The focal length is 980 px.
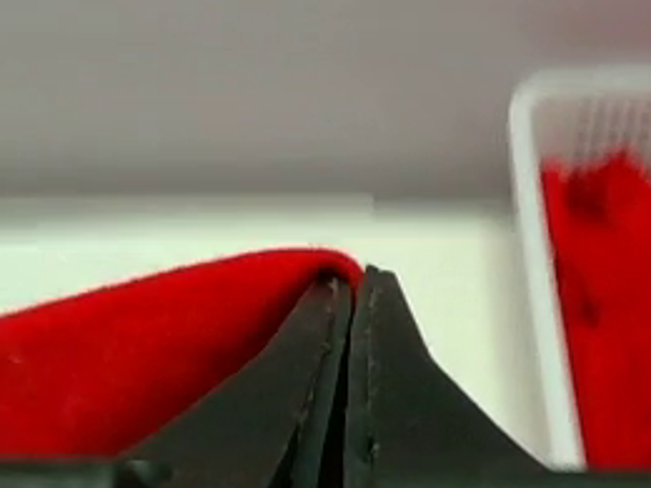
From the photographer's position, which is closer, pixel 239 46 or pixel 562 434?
pixel 562 434

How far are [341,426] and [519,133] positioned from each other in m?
0.526

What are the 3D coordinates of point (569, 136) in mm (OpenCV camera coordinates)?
(160, -70, 627)

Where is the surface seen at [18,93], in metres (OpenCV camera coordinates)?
(-0.193, -0.096, 0.631)

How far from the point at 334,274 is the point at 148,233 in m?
0.553

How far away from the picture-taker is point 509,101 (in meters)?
0.634

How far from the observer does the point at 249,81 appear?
2.039 feet

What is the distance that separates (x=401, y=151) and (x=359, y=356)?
56.9 centimetres

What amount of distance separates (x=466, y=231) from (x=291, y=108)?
14.9 centimetres

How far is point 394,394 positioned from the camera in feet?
0.315

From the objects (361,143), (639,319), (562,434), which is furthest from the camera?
(361,143)

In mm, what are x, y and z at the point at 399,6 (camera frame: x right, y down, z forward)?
(44, -141, 575)

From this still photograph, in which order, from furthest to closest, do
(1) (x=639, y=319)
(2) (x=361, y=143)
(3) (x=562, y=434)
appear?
(2) (x=361, y=143) → (1) (x=639, y=319) → (3) (x=562, y=434)

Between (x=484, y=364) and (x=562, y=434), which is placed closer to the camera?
(x=562, y=434)

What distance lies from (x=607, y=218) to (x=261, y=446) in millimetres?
571

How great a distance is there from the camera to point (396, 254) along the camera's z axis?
668mm

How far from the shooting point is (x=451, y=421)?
9.0cm

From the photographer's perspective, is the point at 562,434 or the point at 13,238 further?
the point at 13,238

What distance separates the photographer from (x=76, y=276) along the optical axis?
66.5 cm

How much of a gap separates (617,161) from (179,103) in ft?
0.951

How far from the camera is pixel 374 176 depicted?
0.689 m

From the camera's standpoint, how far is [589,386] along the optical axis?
0.550m

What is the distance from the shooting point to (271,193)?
70.1 cm
